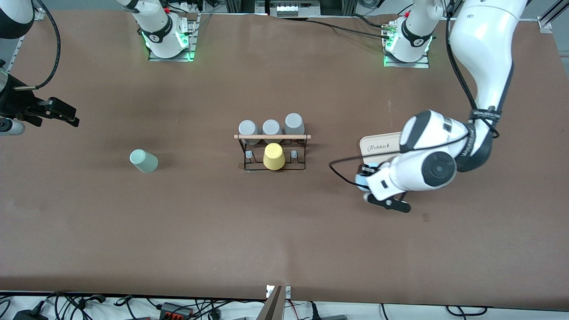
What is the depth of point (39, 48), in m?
1.293
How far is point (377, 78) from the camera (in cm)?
123.7
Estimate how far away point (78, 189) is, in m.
1.086
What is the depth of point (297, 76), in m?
1.230
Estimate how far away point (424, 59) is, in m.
1.272
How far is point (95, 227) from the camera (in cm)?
103.7
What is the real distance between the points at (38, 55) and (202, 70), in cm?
74.2
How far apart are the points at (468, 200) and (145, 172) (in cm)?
121.1
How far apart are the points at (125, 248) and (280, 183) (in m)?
0.590
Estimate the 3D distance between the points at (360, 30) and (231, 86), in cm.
63.3
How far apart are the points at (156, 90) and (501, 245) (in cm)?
144.3
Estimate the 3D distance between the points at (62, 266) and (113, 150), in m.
0.438
